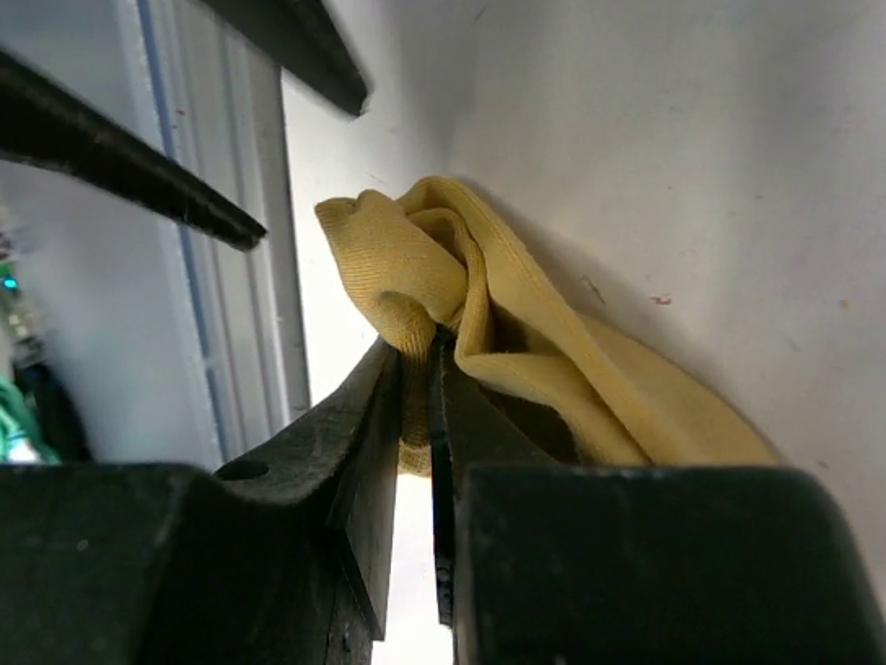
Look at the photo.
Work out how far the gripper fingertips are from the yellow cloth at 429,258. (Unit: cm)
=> 3.1 cm in a straight line.
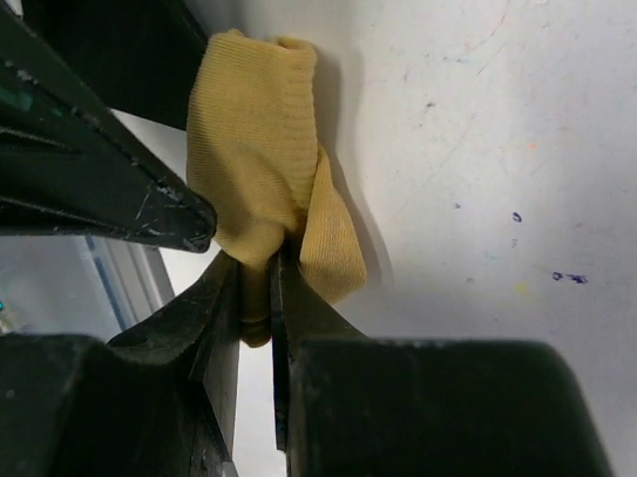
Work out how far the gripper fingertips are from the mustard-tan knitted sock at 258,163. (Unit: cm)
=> 4.1 cm in a straight line.
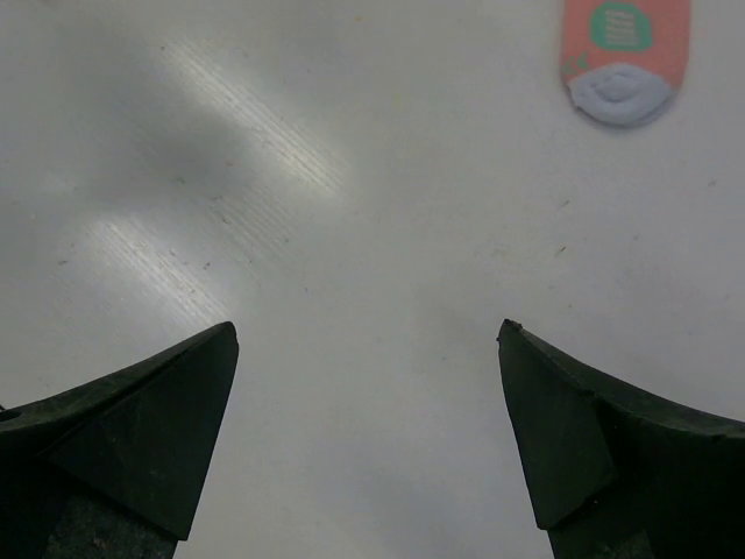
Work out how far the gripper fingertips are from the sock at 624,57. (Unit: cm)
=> 30.8 cm in a straight line.
